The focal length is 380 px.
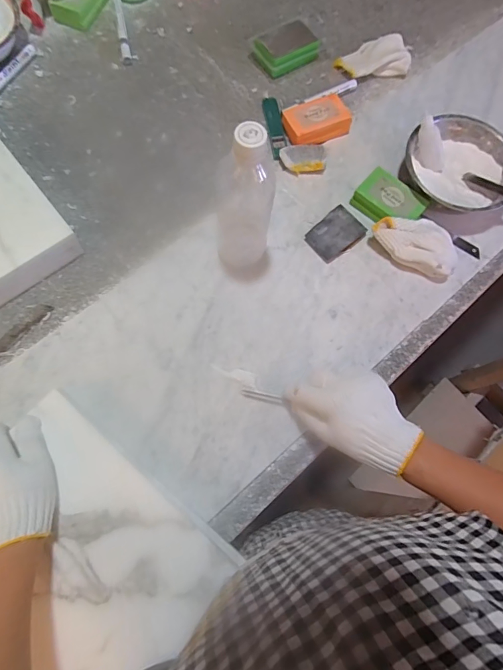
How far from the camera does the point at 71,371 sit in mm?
473

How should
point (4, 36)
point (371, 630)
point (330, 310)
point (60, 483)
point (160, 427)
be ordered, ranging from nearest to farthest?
point (371, 630) → point (60, 483) → point (160, 427) → point (330, 310) → point (4, 36)

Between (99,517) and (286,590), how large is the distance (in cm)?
25.5

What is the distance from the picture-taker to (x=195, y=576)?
0.397 metres

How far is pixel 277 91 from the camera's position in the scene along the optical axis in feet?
2.093

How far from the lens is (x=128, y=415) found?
471mm

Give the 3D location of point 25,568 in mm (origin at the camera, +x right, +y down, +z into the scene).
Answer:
(-201, 207, 340)

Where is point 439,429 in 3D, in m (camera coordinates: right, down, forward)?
(0.483, 0.243, 0.985)

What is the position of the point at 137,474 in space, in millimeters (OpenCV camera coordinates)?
(-127, 155, 424)

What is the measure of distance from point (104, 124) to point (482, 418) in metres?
1.100

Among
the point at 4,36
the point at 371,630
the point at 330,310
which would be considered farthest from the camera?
the point at 4,36

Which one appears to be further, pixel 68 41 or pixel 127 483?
pixel 68 41

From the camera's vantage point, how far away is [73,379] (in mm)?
472

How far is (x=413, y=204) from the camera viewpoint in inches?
21.34

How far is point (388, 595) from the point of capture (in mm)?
194

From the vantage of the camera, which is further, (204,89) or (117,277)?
(204,89)

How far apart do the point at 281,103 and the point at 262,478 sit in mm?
579

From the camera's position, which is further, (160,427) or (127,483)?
(160,427)

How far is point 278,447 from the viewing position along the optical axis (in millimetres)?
471

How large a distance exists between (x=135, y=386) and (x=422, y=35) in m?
0.780

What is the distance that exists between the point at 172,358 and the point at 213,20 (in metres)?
0.607

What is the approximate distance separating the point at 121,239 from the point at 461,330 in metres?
1.049

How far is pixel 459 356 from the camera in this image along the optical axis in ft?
3.844
